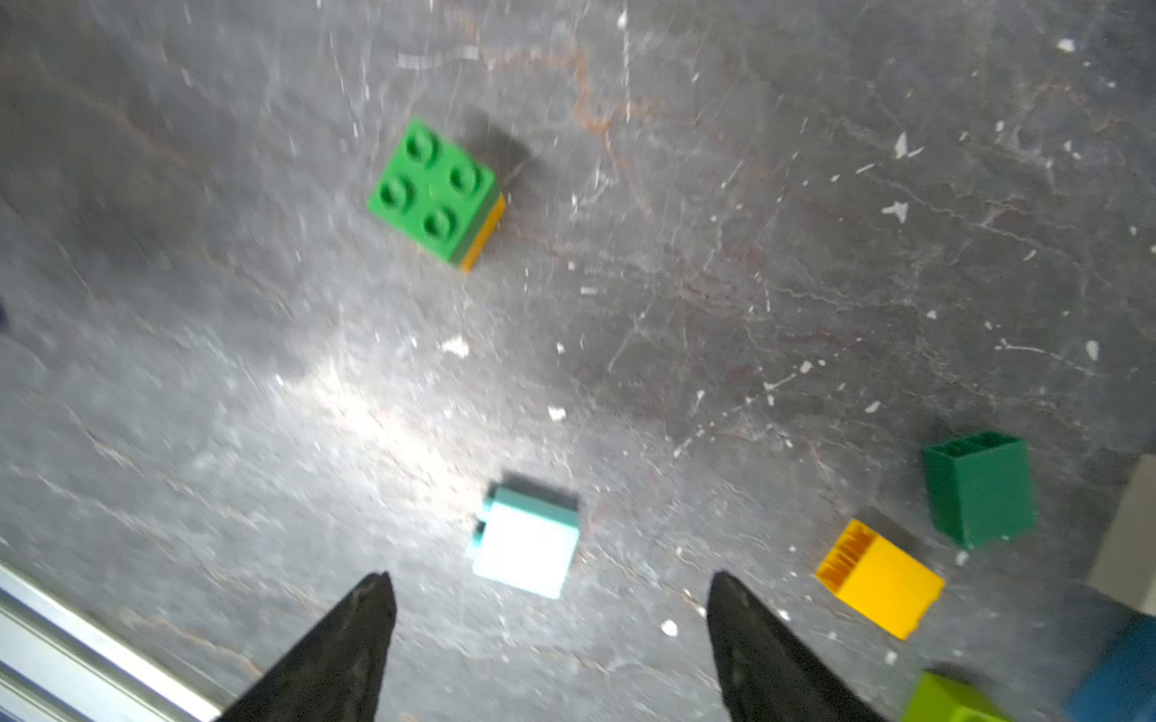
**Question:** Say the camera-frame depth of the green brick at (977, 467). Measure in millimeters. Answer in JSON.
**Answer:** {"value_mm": 172}

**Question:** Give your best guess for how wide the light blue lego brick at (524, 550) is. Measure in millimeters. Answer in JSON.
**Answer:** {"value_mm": 40}

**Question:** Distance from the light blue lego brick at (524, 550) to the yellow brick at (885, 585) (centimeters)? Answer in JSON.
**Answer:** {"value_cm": 16}

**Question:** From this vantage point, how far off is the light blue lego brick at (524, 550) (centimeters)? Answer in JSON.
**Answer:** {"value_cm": 18}

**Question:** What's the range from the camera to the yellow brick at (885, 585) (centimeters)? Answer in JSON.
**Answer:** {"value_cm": 18}

